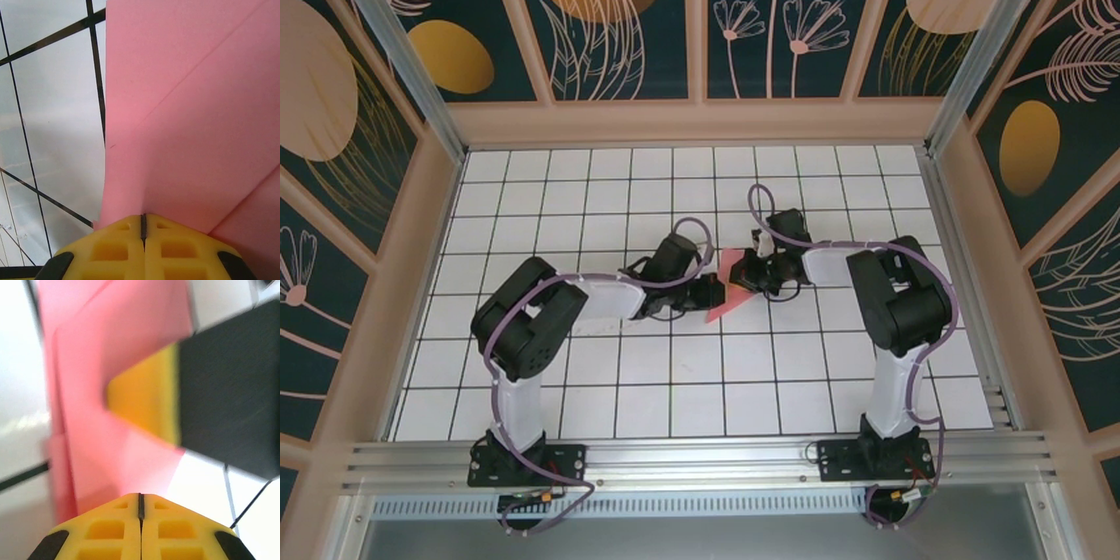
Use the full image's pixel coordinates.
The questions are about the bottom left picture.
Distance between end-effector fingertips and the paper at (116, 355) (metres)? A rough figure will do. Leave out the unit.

0.07

